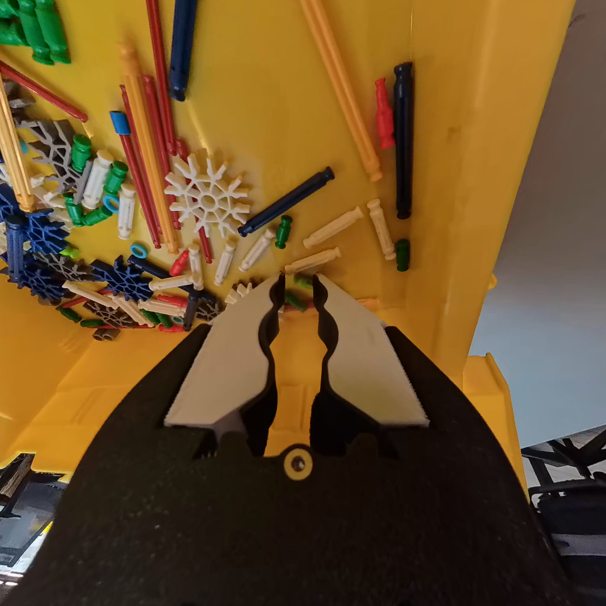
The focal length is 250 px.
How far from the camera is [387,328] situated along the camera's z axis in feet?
0.31

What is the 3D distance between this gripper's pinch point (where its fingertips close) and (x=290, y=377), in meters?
0.06

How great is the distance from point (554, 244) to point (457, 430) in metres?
0.13

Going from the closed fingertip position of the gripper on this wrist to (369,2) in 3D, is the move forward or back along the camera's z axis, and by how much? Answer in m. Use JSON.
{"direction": "back", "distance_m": 0.074}

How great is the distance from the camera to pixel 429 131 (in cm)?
8.4

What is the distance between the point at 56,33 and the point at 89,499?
0.14 m

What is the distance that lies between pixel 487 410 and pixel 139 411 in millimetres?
151

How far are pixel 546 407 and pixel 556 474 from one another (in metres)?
2.47

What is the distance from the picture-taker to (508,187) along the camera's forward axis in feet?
0.22

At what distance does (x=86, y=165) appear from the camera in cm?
11.5

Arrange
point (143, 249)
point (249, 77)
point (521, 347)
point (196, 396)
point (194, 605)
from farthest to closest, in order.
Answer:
1. point (521, 347)
2. point (143, 249)
3. point (249, 77)
4. point (196, 396)
5. point (194, 605)

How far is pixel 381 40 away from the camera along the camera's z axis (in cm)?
8.4

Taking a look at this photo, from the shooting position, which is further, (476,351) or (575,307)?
(476,351)

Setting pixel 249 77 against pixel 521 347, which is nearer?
pixel 249 77

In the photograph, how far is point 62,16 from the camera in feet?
0.29

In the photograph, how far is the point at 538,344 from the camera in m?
0.18

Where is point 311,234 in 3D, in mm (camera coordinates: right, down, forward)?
(4, -36, 135)

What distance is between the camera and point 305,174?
115 mm

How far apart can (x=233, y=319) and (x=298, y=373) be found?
0.07 metres

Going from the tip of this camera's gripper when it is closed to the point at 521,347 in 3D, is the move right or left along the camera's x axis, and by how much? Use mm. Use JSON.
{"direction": "right", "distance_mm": 158}

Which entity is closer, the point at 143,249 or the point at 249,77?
the point at 249,77

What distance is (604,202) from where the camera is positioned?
0.11 meters

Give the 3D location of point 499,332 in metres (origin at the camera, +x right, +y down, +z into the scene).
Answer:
(0.135, 0.020, 0.175)

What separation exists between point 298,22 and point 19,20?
0.10 m

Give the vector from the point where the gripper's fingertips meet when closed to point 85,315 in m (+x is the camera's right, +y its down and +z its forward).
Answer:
(-0.180, 0.024, 0.057)

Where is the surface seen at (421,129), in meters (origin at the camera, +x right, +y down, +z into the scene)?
(0.042, -0.061, 0.090)

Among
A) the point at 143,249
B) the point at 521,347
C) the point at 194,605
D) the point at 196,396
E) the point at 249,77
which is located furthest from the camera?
the point at 521,347
